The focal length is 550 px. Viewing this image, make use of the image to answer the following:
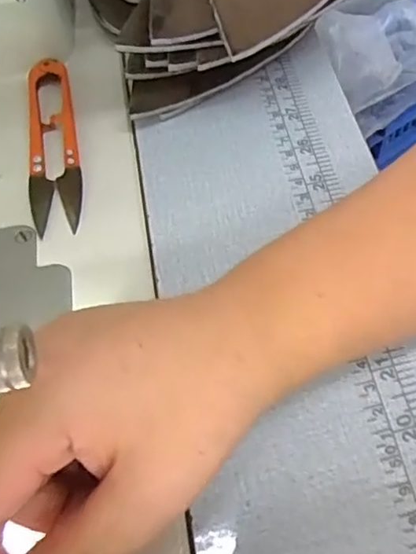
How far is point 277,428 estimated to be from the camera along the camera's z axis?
23.2cm

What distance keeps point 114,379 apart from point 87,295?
0.324 feet

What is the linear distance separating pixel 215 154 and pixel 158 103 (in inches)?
1.70

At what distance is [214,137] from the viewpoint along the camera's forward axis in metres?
0.303

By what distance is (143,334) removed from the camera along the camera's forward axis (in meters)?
0.184

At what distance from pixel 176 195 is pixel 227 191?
0.026 metres

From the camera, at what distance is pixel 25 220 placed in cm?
28.7

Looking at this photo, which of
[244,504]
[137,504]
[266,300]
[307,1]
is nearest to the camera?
[137,504]

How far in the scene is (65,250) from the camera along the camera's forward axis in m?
0.277

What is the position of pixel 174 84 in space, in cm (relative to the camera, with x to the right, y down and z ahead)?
(-1.9, -10.8, 30.2)

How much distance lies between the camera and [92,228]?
282 millimetres

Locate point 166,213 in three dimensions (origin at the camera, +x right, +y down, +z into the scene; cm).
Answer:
(-2.0, -3.3, 28.2)

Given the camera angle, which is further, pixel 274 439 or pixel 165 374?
pixel 274 439

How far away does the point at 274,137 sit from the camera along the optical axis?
0.986 ft

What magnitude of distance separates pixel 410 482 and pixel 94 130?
0.234m

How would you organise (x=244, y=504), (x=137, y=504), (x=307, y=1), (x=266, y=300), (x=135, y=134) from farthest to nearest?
(x=135, y=134)
(x=307, y=1)
(x=244, y=504)
(x=266, y=300)
(x=137, y=504)

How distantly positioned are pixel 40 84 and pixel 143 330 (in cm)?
20.6

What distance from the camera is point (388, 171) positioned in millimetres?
234

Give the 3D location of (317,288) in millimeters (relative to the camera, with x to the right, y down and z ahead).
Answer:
(40, 3, 199)

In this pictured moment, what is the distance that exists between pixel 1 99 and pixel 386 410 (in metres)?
0.265

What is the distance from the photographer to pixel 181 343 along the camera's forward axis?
0.185m

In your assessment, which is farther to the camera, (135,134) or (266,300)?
(135,134)

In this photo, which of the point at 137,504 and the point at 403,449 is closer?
the point at 137,504
